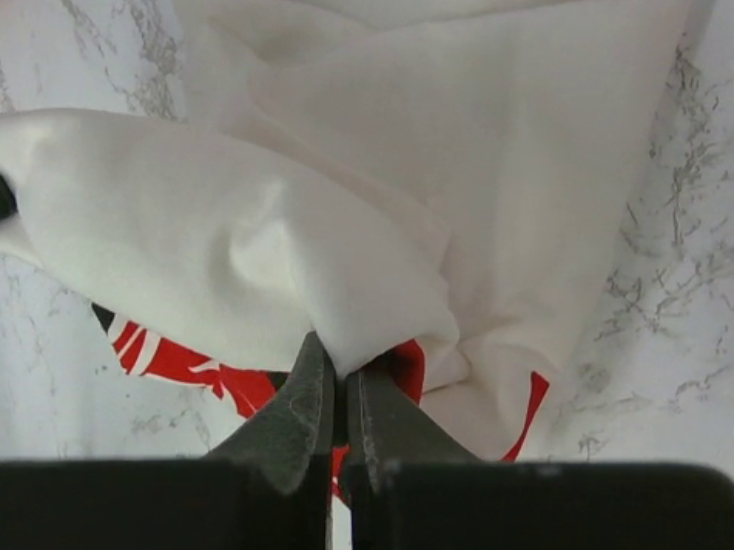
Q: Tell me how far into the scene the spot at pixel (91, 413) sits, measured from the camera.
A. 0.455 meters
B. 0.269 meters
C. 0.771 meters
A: A.
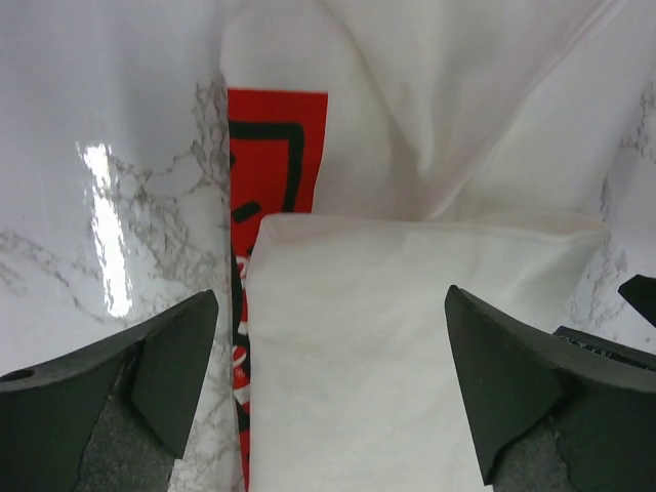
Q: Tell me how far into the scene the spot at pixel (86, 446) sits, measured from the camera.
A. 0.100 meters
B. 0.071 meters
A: B.
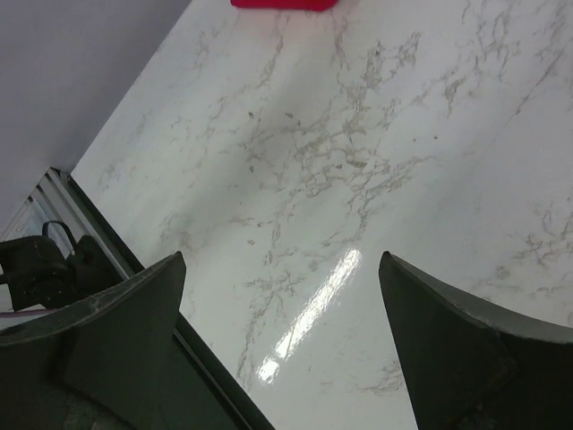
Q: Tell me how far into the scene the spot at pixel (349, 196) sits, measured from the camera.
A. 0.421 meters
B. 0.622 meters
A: A.
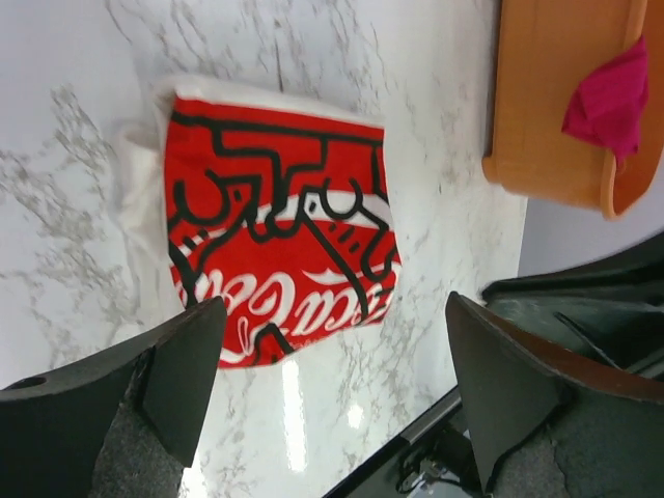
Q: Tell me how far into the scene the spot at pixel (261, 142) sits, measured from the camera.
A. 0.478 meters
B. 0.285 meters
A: B.
